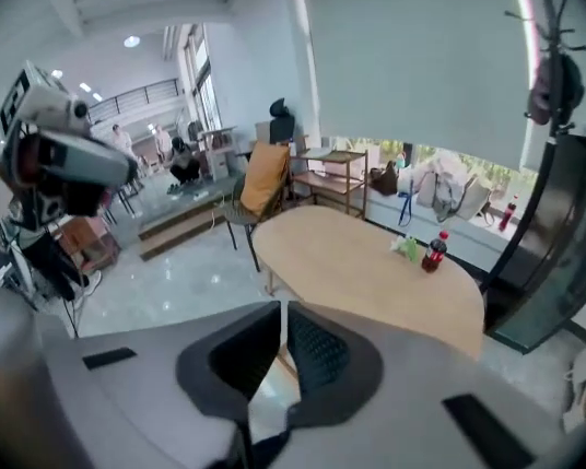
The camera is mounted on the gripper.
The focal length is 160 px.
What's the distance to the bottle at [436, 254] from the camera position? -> 460 millimeters.
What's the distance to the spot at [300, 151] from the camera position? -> 1467 millimeters.
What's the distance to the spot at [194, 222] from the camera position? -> 1787 millimeters.
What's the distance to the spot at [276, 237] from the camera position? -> 797 millimeters.
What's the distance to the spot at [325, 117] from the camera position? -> 1487 millimeters.
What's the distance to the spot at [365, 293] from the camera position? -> 508 millimeters.
